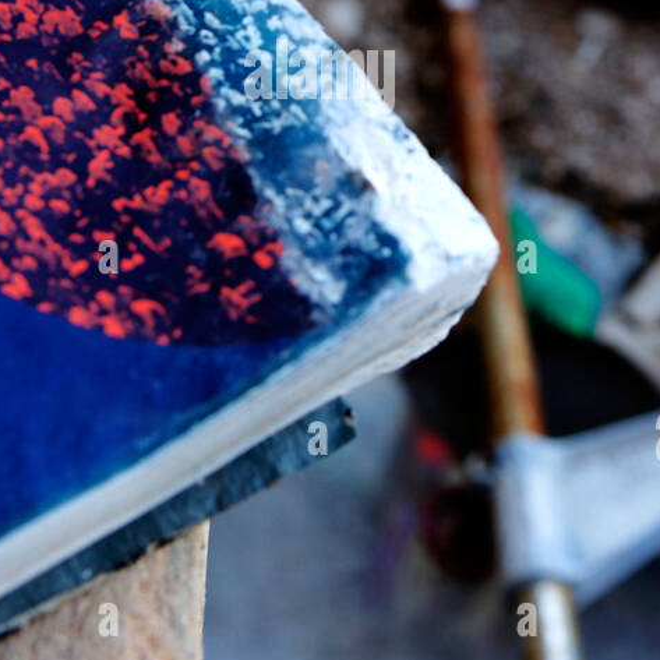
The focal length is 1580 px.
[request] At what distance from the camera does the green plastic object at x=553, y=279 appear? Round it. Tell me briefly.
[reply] Maybe 98 centimeters.
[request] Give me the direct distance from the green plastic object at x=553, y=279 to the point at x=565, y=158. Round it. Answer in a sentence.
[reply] That's roughly 13 centimeters.
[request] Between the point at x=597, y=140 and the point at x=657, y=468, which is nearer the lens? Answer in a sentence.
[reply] The point at x=657, y=468 is nearer.
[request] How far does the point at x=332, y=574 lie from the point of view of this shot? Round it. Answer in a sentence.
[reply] I'd say 83 centimeters.
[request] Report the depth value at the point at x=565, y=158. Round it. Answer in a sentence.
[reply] It's 109 centimeters away.
